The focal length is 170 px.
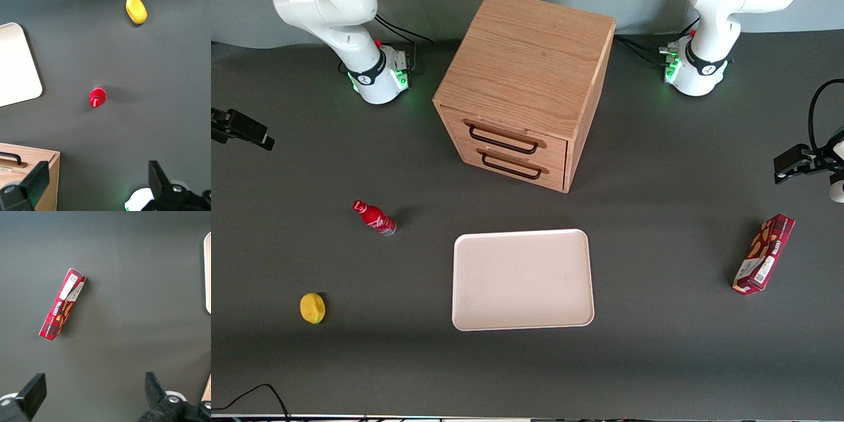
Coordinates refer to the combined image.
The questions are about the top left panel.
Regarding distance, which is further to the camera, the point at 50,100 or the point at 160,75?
the point at 50,100

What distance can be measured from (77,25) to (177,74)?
381 mm

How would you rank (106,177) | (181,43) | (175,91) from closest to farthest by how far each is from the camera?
(181,43) < (175,91) < (106,177)

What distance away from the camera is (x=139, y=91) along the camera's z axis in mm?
609

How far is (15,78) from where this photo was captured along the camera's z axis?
615mm

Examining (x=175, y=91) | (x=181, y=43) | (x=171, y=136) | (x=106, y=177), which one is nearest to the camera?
(x=181, y=43)

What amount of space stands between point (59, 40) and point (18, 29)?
0.468ft

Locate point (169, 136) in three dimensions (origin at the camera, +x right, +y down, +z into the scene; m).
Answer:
(0.246, 0.120, 0.643)

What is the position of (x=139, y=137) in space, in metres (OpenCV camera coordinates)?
(0.129, 0.122, 0.649)

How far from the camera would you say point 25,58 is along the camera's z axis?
59.7cm

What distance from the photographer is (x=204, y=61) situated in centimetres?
57.5

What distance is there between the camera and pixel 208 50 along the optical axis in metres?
0.566

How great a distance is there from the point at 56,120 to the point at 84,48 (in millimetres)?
284

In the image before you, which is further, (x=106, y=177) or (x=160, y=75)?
(x=106, y=177)

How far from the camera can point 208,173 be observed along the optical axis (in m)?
0.672

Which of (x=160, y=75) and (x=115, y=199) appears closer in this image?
(x=160, y=75)

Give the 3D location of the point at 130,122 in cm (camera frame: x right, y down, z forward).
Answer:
(9.3, 6.5, 63.7)

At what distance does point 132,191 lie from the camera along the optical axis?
2.310ft

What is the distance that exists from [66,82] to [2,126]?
12.43 inches

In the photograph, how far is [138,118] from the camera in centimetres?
63.2

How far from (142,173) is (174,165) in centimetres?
12.9

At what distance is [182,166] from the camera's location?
2.194ft

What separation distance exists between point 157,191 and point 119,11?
0.573 metres
